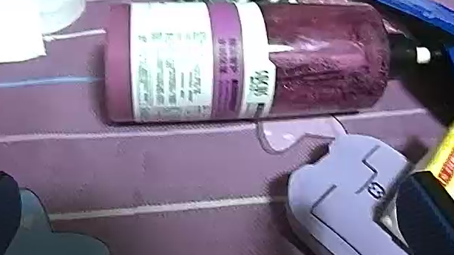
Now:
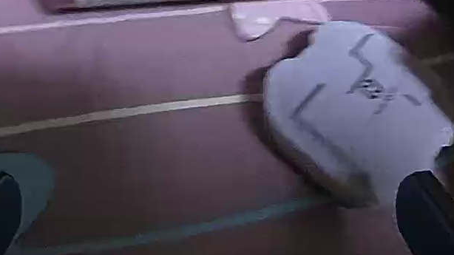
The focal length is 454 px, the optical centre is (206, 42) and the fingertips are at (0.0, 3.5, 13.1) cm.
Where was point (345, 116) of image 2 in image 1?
[352, 212]
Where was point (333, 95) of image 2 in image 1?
[343, 195]
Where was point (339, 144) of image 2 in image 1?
[347, 235]
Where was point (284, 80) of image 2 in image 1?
[303, 182]
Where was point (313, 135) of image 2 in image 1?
[325, 228]
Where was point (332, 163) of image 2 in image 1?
[340, 250]
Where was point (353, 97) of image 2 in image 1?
[360, 197]
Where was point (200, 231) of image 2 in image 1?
out of view
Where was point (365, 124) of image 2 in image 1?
[369, 219]
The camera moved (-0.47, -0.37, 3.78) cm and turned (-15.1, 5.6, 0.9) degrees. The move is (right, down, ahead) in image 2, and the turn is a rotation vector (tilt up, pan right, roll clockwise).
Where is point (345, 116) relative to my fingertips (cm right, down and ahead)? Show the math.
Match in image 1: (352, 212)
Lens distortion: too large to triangulate
Estimated depth ~ 13.8 cm
Right of the camera ~ 4.4 cm
Down from the camera ~ 2.3 cm
Offset = (right, down, depth) - fingertips = (4.4, 2.3, 13.8) - (0.0, 3.5, 13.1) = (4.4, -1.2, 0.7) cm
Would closing now pinch that exact spot? maybe
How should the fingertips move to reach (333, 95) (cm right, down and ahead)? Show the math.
Match in image 1: (343, 195)
Lens distortion: too large to triangulate
Estimated depth ~ 14.3 cm
Right of the camera = (x - centre x) * depth / focal length = (333 - 206) * 14.3 / 454 = 4.0 cm
Down from the camera = (y - centre y) * depth / focal length = (95 - 42) * 14.3 / 454 = 1.7 cm
Offset = (right, down, depth) - fingertips = (4.0, 1.7, 14.3) - (0.0, 3.5, 13.1) = (4.0, -1.8, 1.2) cm
Would closing now pinch that exact spot? no
